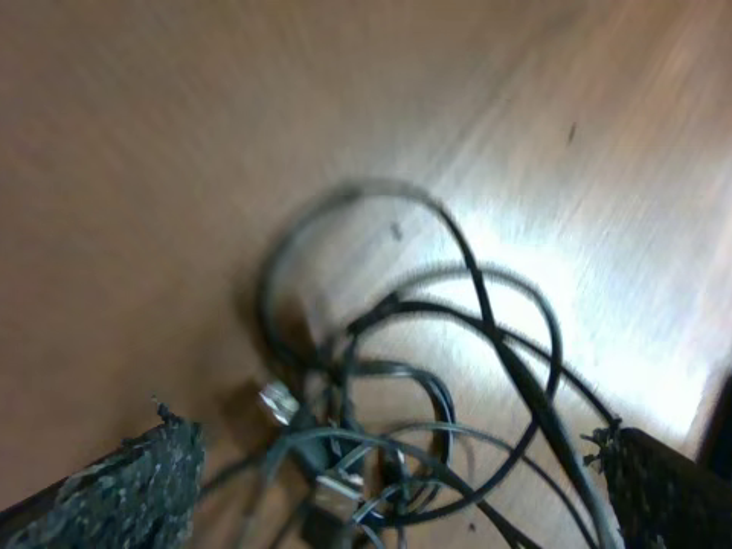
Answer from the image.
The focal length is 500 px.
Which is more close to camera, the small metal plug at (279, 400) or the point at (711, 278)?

The small metal plug at (279, 400).

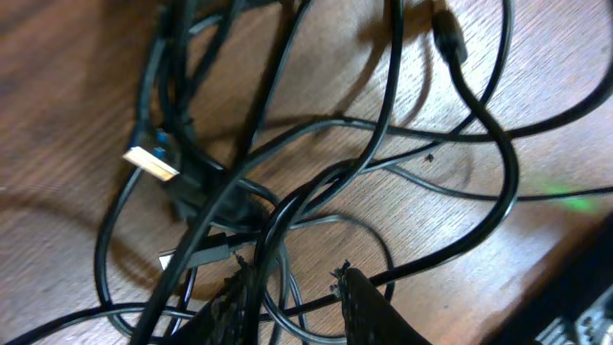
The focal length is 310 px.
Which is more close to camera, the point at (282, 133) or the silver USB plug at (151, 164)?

The silver USB plug at (151, 164).

